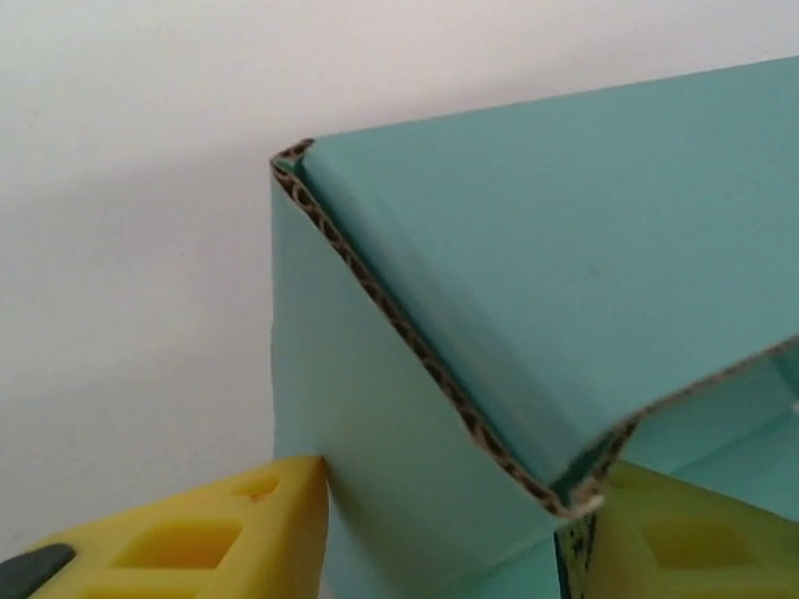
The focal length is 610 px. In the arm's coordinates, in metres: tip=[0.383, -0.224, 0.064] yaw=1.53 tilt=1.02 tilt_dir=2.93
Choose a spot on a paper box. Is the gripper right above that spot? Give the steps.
Paper box: pixel (515, 281)
Going straight down, the gripper lands at: (444, 483)
Error right in the image ≈ -0.004 m
Error up in the image ≈ 0.011 m
Image right, in the arm's axes = (cos(yaw), sin(yaw)) = (cos(1.53), sin(1.53)) = (0.041, 0.999)
Image up, in the arm's axes = (-sin(yaw), cos(yaw)) = (-0.999, 0.041)
Move = error right × image right + error up × image up = -0.004 × (0.041, 0.999) + 0.011 × (-0.999, 0.041) = (-0.011, -0.004) m
New position = tip + move = (0.383, -0.224) + (-0.011, -0.004) = (0.372, -0.228) m
Distance to move = √((-0.011)² + (-0.004)²) = 0.012 m
Lined up (within 0.02 m)? 0.012 < 0.02, so yes
